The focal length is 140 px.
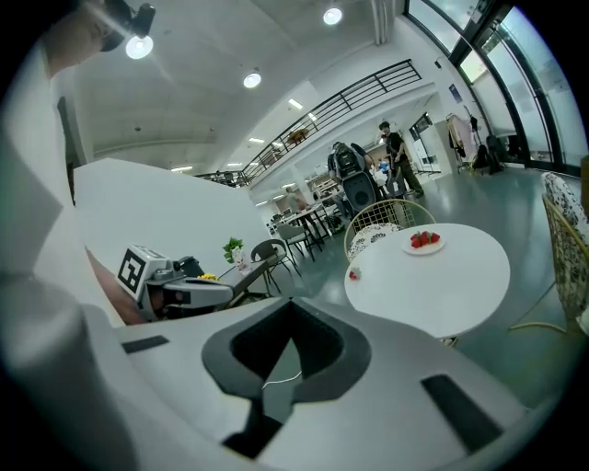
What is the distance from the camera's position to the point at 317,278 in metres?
1.789

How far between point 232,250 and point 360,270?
104.2 centimetres

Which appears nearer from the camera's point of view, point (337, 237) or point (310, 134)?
point (337, 237)

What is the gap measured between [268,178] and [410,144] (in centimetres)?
559.6

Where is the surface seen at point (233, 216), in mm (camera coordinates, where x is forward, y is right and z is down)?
(3374, -1555, -433)

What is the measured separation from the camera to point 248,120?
4111 mm

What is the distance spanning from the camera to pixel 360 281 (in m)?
0.392

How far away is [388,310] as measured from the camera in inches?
9.90

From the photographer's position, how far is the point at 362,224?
91.2cm

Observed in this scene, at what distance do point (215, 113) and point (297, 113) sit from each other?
292.7 centimetres

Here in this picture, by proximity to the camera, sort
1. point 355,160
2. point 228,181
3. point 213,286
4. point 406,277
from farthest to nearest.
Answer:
point 228,181 > point 355,160 > point 406,277 > point 213,286

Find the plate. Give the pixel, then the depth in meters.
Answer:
(423,250), 0.339 meters

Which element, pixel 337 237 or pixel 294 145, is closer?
pixel 337 237

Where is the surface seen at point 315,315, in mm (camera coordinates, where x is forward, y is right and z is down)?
(71, 12, 46)

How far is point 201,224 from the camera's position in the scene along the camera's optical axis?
8.401 feet

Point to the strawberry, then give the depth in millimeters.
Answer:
[352, 274], 417 millimeters

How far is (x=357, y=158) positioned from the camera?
131.9cm

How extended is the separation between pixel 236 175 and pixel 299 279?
18.955 feet

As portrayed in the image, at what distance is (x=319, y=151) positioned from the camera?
4109 millimetres
